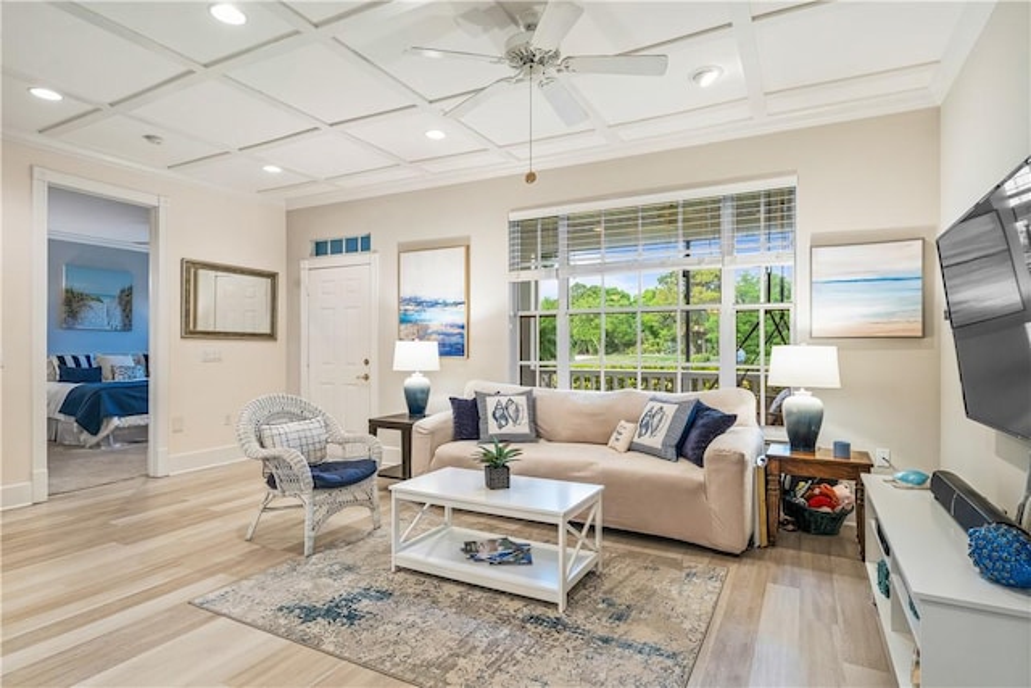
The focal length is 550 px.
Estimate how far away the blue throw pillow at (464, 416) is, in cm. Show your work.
Endpoints: (462, 397), (466, 440)
Real size ≈ 32.4 cm
Apparent size = √((466 − 462)² + (440 − 397)²) = 43 px
Distance from the camera = focal length × real size / apparent size = 550 × 32.4 / 43 = 414.4 cm
